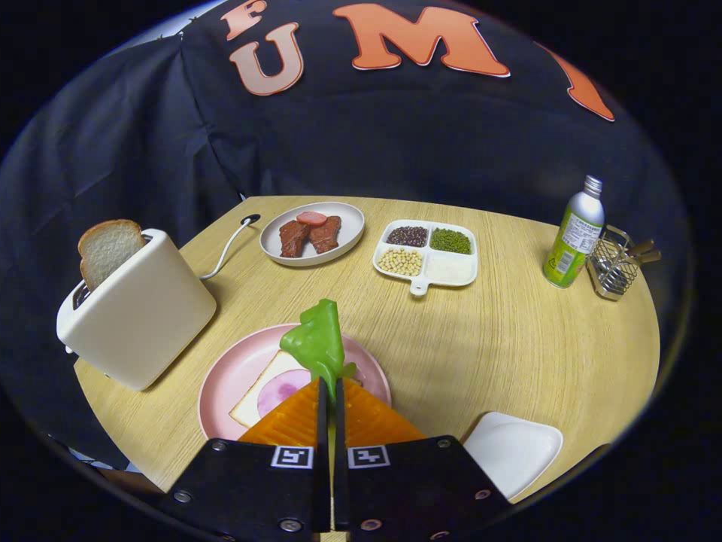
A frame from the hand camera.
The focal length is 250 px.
### From where the camera stands, is the spot at (x=434, y=410) or the spot at (x=519, y=202) closer? Reply in plain English.
Of the spot at (x=434, y=410) and the spot at (x=519, y=202), the shallower in depth is the spot at (x=434, y=410).

### Now find how far the spot at (x=202, y=178) is from the spot at (x=201, y=365). Reply in plain English.
Taking depth into account, the spot at (x=201, y=365) and the spot at (x=202, y=178) are 905 millimetres apart.

### How much is the distance from the spot at (x=167, y=332) to the spot at (x=293, y=321)? Reply in plain English.
The direct distance between the spot at (x=167, y=332) and the spot at (x=293, y=321) works out to 181 millimetres.

### What distance separates the spot at (x=519, y=202) from the spot at (x=434, y=410)? Reply in plain English.
The segment joining the spot at (x=519, y=202) and the spot at (x=434, y=410) has a length of 551 millimetres.

### Has the spot at (x=167, y=332) got more than 500 millimetres of space between it and the camera?
No

### Compute the depth of the spot at (x=293, y=321) in camera coordinates. Reply in plain English.
The spot at (x=293, y=321) has a depth from the camera of 324 millimetres.

### What depth would a depth sensor at the camera report for the spot at (x=202, y=178)? Reply in plain English.
Relative to the camera, the spot at (x=202, y=178) sits at a depth of 801 millimetres.

